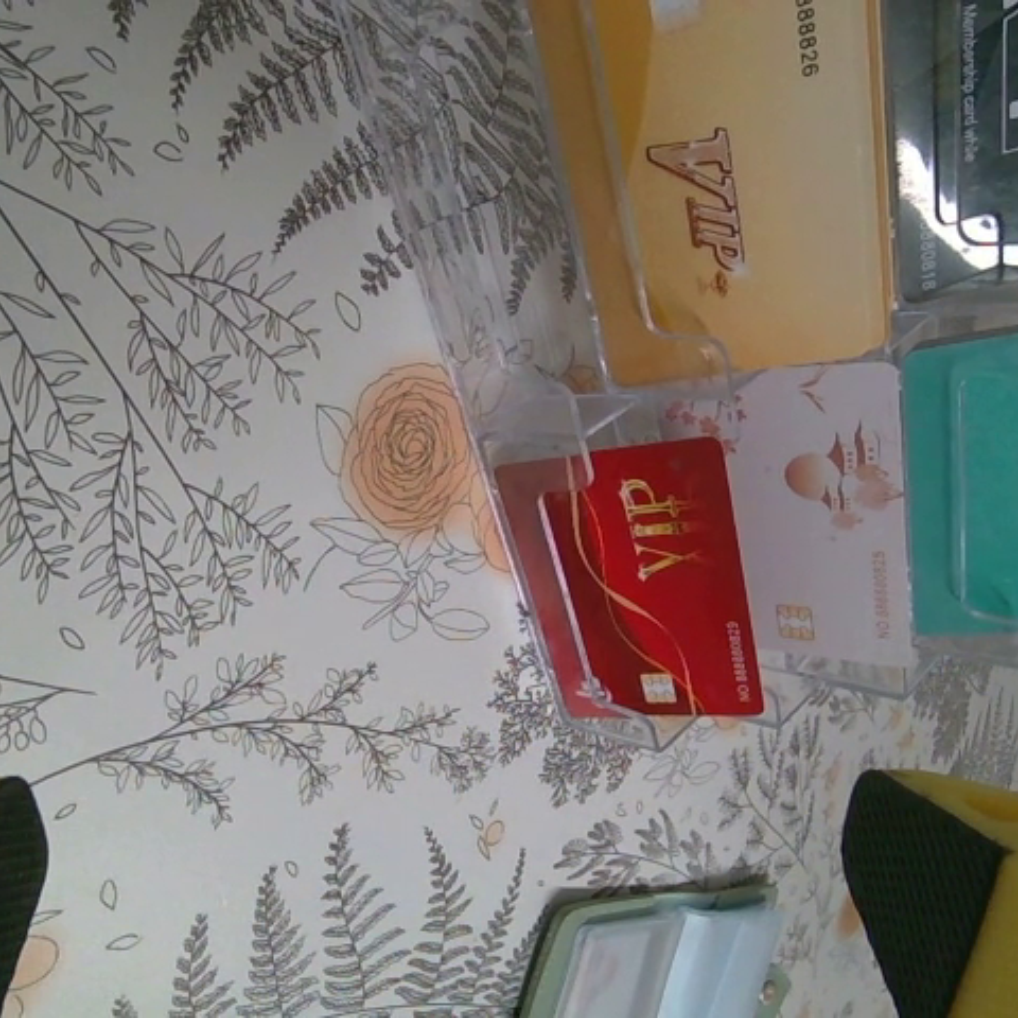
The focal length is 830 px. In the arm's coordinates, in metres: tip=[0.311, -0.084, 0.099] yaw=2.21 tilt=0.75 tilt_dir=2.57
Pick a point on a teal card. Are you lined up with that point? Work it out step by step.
Teal card: at (999, 418)
Where the gripper would land if lowered vertically: (144, 625)
Error right in the image ≈ 0.170 m
Error up in the image ≈ 0.032 m
Image right, in the arm's axes = (cos(yaw), sin(yaw)) = (cos(2.21), sin(2.21)) = (-0.597, 0.803)
Image up, in the arm's axes = (-sin(yaw), cos(yaw)) = (-0.803, -0.597)
Move = error right × image right + error up × image up = 0.170 × (-0.597, 0.803) + 0.032 × (-0.803, -0.597) = (-0.127, 0.117) m
Goal = tip + move = (0.311, -0.084) + (-0.127, 0.117) = (0.184, 0.033) m
Length of the move = √((-0.127)² + 0.117²) = 0.173 m
Lined up (within 0.02 m)? 0.173 ≥ 0.02, so no
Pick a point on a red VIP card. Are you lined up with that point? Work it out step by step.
Red VIP card: at (641, 541)
Where the gripper would land if lowered vertically: (144, 625)
Error right in the image ≈ 0.110 m
Error up in the image ≈ 0.003 m
Image right, in the arm's axes = (cos(yaw), sin(yaw)) = (cos(2.21), sin(2.21)) = (-0.597, 0.803)
Image up, in the arm's axes = (-sin(yaw), cos(yaw)) = (-0.803, -0.597)
Move = error right × image right + error up × image up = 0.110 × (-0.597, 0.803) + 0.003 × (-0.803, -0.597) = (-0.068, 0.087) m
Goal = tip + move = (0.311, -0.084) + (-0.068, 0.087) = (0.243, 0.003) m
Length of the move = √((-0.068)² + 0.087²) = 0.110 m
Lined up (within 0.02 m)? 0.110 ≥ 0.02, so no
